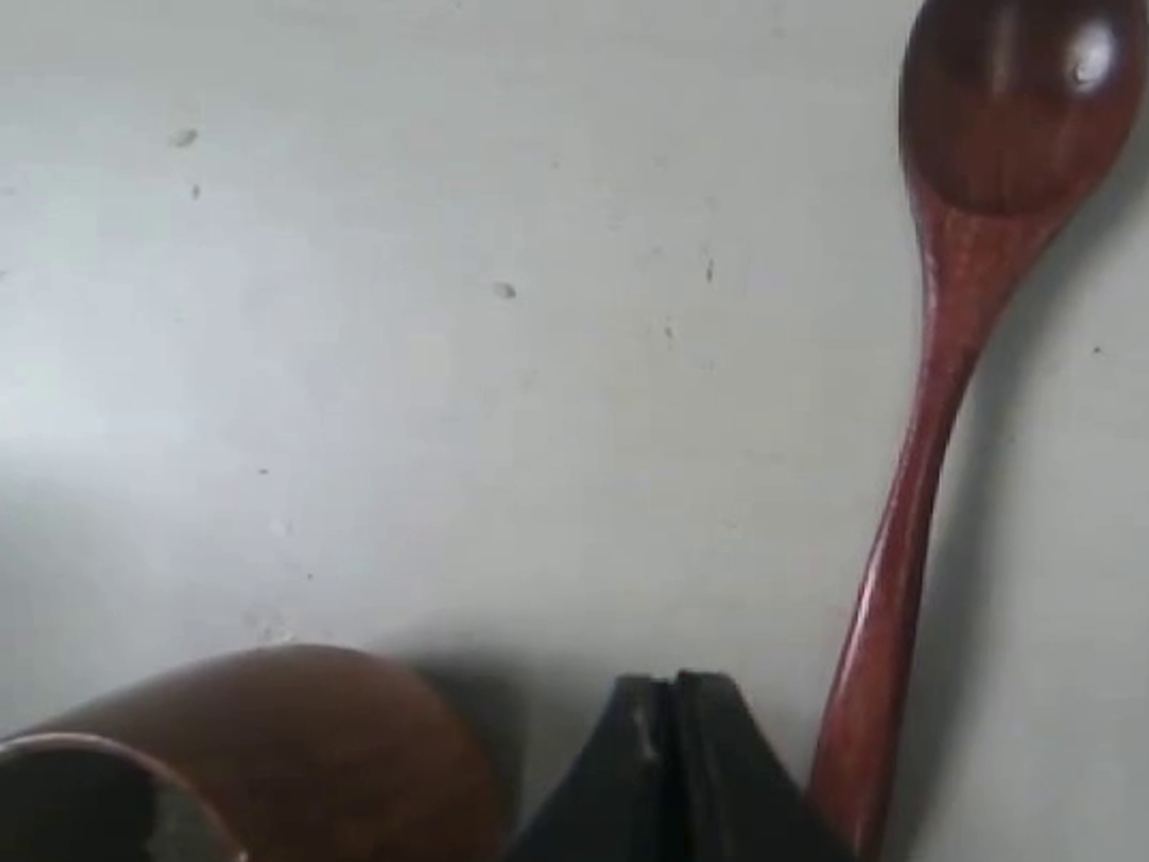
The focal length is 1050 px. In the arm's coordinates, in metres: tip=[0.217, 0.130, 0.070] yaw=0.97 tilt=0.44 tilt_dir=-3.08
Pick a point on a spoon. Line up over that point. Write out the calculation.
Spoon: at (1019, 95)
Going straight down, the gripper lands at: (789, 634)
Error right in the picture ~ 0.038 m
Error up in the picture ~ 0.094 m
Picture right, in the arm's axes = (cos(yaw), sin(yaw)) = (cos(0.97), sin(0.97)) = (0.565, 0.825)
Picture up, in the arm's axes = (-sin(yaw), cos(yaw)) = (-0.825, 0.565)
Move = error right * picture right + error up * picture up = 0.038 * (0.565, 0.825) + 0.094 * (-0.825, 0.565) = (-0.056, 0.084) m
Target = tip + move = (0.217, 0.130) + (-0.056, 0.084) = (0.161, 0.214) m
Distance to move = sqrt((-0.056)**2 + 0.084**2) = 0.101 m
Lined up before the move (within 0.02 m)? 0.101 >= 0.02, so no
